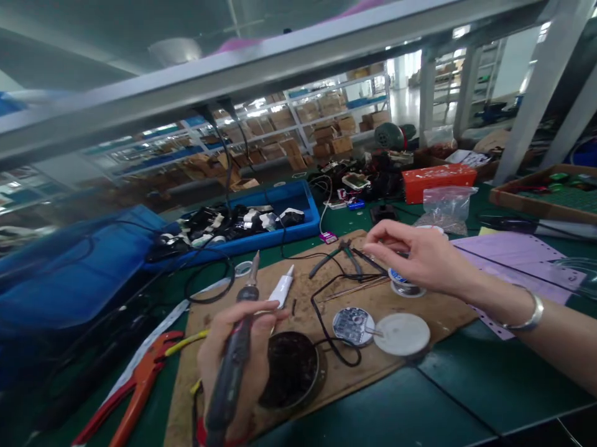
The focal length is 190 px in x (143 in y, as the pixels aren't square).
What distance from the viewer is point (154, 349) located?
0.413 meters

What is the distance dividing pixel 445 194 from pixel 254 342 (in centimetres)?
55.9

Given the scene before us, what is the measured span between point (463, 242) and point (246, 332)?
444 millimetres

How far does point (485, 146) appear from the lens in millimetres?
500

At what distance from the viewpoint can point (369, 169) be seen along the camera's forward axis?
0.650m

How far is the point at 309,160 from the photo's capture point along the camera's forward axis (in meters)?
3.791

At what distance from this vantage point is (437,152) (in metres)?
0.629

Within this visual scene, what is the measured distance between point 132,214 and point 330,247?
624 mm

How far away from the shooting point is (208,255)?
578 mm

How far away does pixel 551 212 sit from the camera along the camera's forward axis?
327mm

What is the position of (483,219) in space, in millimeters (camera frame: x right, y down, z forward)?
(414, -11, 385)

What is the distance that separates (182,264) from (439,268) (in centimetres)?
58.6

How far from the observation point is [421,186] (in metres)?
0.483

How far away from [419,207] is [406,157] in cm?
31.7

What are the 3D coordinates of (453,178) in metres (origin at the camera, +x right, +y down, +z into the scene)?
(0.399, -0.155, 0.449)

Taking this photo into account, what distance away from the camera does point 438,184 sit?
46.5 cm

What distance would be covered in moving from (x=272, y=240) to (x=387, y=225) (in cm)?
37.7

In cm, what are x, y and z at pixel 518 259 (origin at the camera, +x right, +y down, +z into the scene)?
(40.0, 8.7, 30.5)
